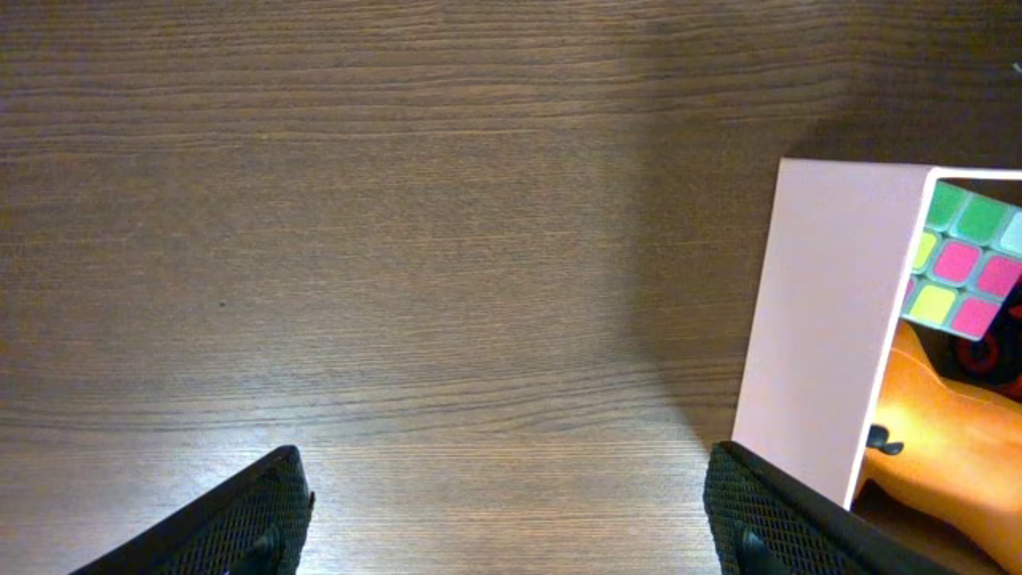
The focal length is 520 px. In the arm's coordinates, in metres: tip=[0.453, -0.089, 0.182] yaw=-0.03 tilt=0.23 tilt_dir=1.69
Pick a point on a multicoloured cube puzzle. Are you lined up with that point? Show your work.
Multicoloured cube puzzle: pixel (966, 264)
Spot straight below the gripper: (525, 270)
Gap right in the image ≈ 0.185 m
Gap up in the image ≈ 0.018 m
Image right, in the arm's axes = (cos(yaw), sin(yaw)) = (cos(-0.03), sin(-0.03)) = (1.000, -0.030)
Image up, in the arm's axes = (-sin(yaw), cos(yaw)) = (0.030, 1.000)
Move = gap right × image right + gap up × image up = 0.185 × (1.000, -0.030) + 0.018 × (0.030, 1.000) = (0.186, 0.012) m
Target = tip + move = (0.453, -0.089) + (0.186, 0.012) = (0.639, -0.077) m
Distance to move = √(0.186² + 0.012²) = 0.186 m
Lined up (within 0.02 m)? 0.186 ≥ 0.02, so no
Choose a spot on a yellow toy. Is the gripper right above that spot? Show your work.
Yellow toy: pixel (949, 471)
Spot straight below the gripper: (525, 270)
Gap right in the image ≈ 0.196 m
Gap up in the image ≈ -0.079 m
Image right, in the arm's axes = (cos(yaw), sin(yaw)) = (cos(-0.03), sin(-0.03)) = (1.000, -0.030)
Image up, in the arm's axes = (-sin(yaw), cos(yaw)) = (0.030, 1.000)
Move = gap right × image right + gap up × image up = 0.196 × (1.000, -0.030) + (-0.079) × (0.030, 1.000) = (0.194, -0.085) m
Target = tip + move = (0.453, -0.089) + (0.194, -0.085) = (0.647, -0.174) m
Distance to move = √(0.194² + (-0.085)²) = 0.212 m
Lined up (within 0.02 m)? 0.212 ≥ 0.02, so no
